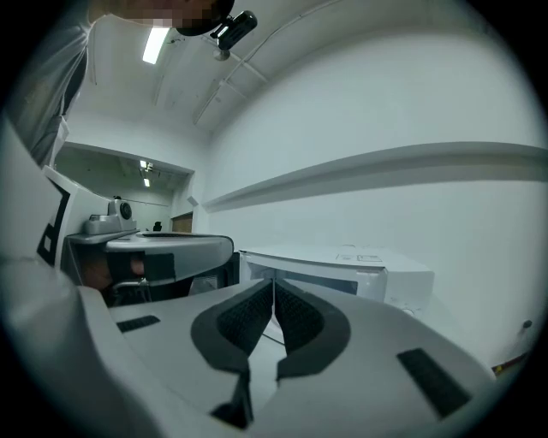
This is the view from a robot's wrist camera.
deeper of the surface at <255, 135> and the surface at <181, 217>: the surface at <181, 217>
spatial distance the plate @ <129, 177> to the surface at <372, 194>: plate not found
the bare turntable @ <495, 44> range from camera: bare turntable not found
nearer item, the microwave @ <360, 266> vs the surface at <333, 109>: the microwave @ <360, 266>
